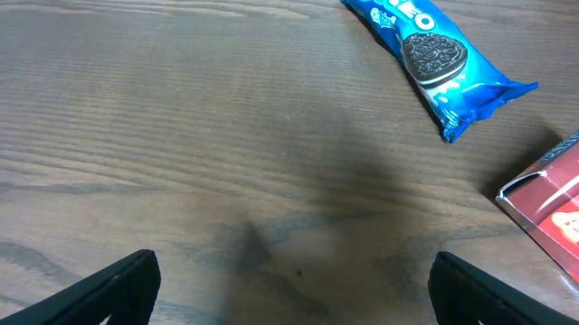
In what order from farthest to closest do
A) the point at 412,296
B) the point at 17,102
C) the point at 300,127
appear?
the point at 17,102
the point at 300,127
the point at 412,296

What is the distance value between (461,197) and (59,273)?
0.252 metres

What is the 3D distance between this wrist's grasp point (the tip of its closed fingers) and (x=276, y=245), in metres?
0.083

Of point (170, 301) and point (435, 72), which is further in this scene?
point (435, 72)

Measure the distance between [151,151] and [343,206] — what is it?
0.142 metres

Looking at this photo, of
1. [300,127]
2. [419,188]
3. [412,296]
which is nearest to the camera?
[412,296]

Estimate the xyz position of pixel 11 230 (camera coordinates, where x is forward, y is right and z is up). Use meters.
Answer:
(0.192, -0.185, -0.045)

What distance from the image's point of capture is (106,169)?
8.23 inches

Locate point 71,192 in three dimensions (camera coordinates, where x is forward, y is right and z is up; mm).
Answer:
(202, -154, -21)

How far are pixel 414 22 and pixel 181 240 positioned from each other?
214 mm

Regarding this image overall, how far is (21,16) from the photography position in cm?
30.2

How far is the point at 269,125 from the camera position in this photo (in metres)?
0.217

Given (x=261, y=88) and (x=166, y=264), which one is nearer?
(x=166, y=264)

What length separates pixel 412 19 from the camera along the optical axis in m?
0.205

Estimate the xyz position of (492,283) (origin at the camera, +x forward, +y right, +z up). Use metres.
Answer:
(0.069, 0.048, -0.029)

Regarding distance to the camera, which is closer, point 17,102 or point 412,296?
point 412,296

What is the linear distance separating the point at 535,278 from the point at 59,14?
45.3cm

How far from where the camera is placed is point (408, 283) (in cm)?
16.1

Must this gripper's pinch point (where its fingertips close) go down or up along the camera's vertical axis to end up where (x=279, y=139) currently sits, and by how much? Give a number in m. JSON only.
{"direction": "up", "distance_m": 0.051}

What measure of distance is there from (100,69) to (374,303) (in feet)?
0.935

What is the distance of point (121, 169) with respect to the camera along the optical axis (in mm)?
208

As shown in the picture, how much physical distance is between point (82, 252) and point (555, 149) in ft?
0.930

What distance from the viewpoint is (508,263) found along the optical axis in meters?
0.163

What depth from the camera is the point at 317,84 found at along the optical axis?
0.761 feet

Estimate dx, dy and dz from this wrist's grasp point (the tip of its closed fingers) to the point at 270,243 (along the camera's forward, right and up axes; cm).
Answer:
(8.2, -1.1, -1.5)

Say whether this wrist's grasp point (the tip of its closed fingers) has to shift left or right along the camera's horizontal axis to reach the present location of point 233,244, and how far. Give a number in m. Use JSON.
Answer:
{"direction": "left", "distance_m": 0.034}

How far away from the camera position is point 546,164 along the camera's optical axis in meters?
0.144
